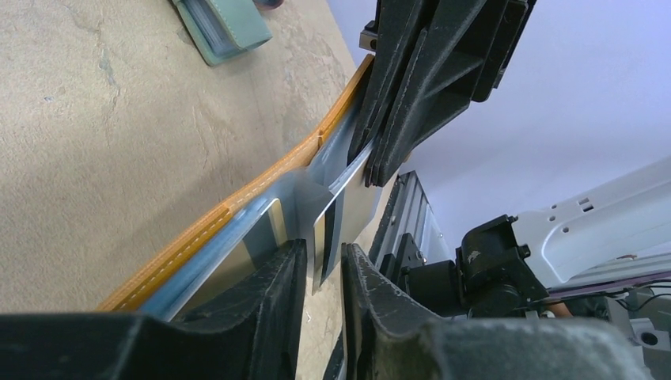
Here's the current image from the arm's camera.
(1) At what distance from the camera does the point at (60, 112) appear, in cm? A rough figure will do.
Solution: Approx. 15 centimetres
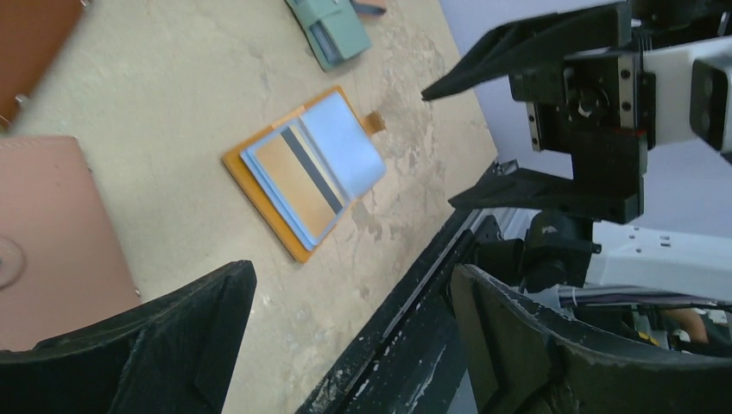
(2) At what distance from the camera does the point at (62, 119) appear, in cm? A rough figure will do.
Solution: Approx. 20 centimetres
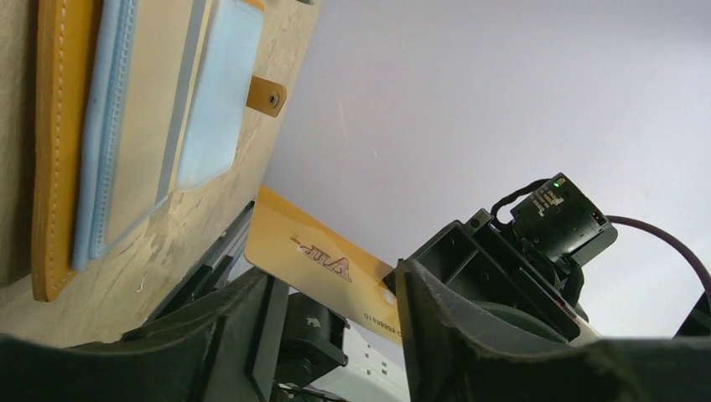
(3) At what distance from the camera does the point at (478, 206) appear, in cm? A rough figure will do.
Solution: Approx. 68 centimetres
